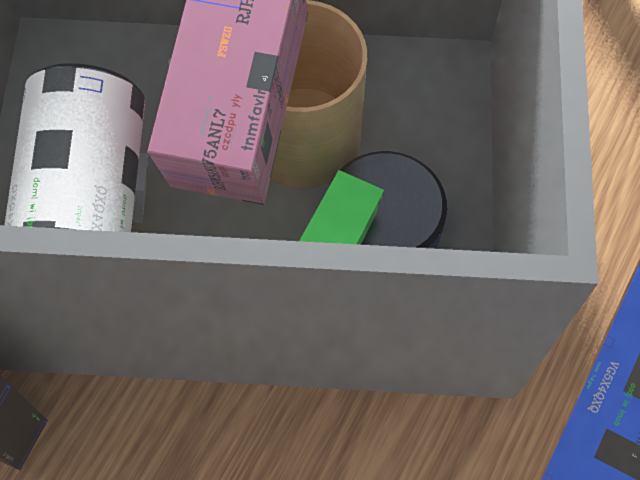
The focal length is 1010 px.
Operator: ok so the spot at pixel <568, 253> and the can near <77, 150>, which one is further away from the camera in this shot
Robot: The can near <77, 150>.
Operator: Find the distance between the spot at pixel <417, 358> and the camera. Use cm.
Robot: 61.2 cm.
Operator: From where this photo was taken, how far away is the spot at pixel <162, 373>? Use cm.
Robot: 67.6 cm.
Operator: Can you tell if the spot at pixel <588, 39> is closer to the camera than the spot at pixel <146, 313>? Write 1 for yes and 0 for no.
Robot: 0
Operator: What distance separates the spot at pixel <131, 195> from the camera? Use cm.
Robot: 61.4 cm.
